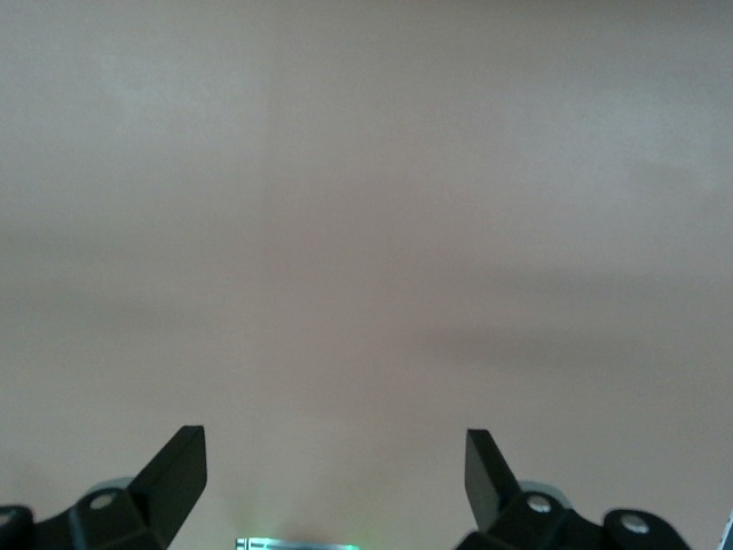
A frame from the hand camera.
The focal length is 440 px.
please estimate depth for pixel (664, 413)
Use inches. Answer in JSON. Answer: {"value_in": 25.4}
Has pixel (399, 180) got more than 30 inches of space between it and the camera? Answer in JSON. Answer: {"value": false}
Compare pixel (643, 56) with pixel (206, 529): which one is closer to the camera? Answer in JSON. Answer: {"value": "pixel (643, 56)"}
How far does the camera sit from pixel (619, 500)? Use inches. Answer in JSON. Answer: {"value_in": 26.8}
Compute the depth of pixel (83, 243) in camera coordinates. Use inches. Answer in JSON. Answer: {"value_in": 22.5}
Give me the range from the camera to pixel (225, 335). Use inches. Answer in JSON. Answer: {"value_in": 23.8}
